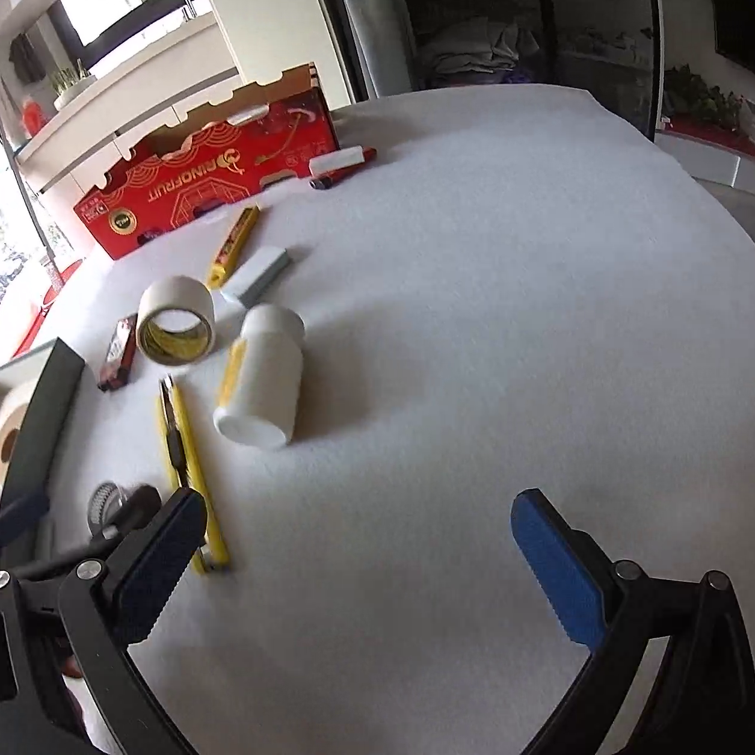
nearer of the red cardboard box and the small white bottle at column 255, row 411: small white bottle
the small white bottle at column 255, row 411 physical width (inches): 1.3
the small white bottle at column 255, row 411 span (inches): 2.6
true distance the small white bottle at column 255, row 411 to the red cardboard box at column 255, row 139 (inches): 10.8
